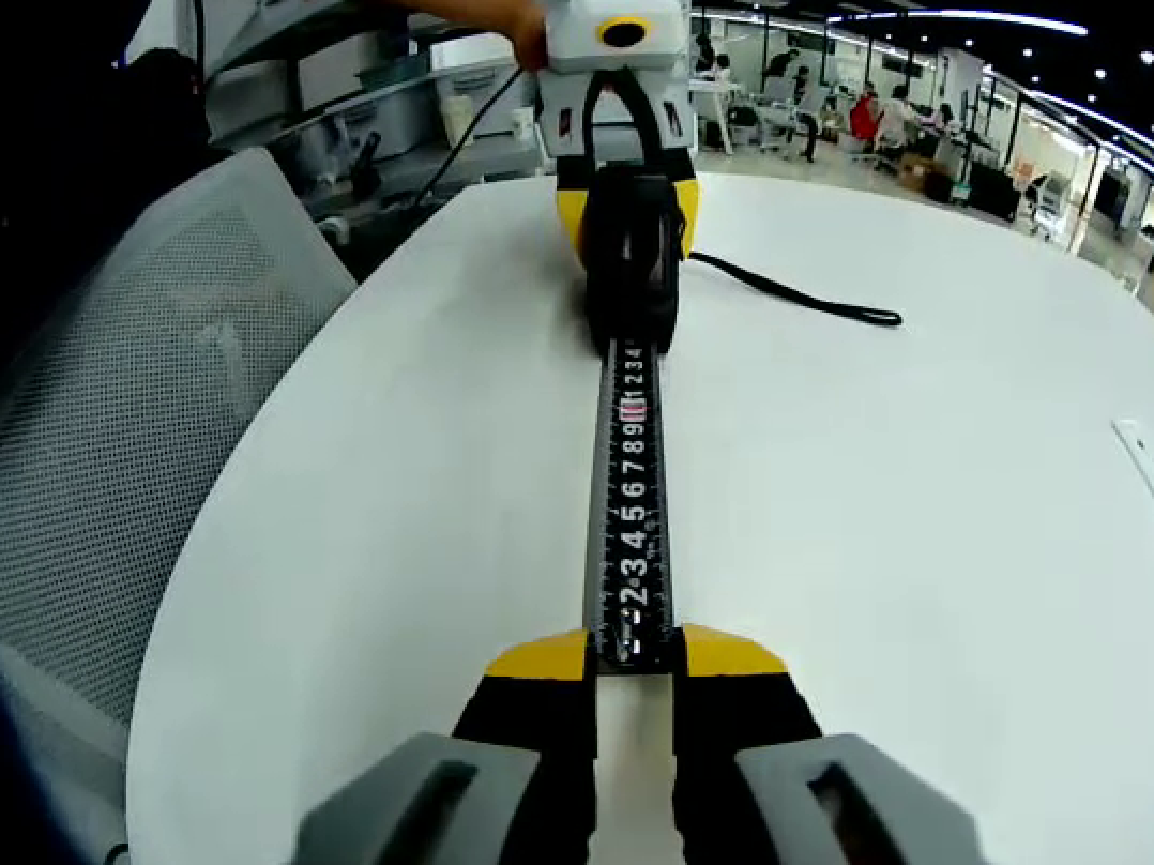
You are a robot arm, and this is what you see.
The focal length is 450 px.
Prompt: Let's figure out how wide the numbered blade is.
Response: 0.024 m

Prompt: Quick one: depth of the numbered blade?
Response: 0.137 m

